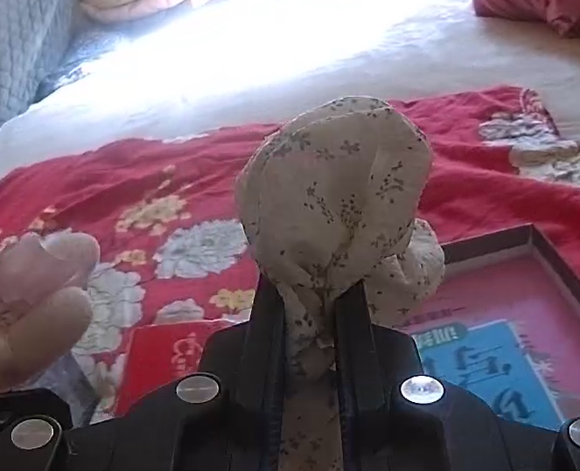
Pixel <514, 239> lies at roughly 418 mm from the camera.
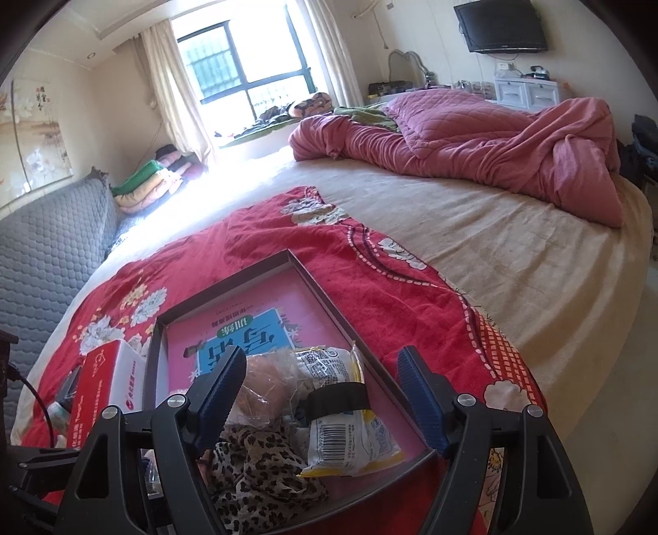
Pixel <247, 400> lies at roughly 141 mm from the camera.
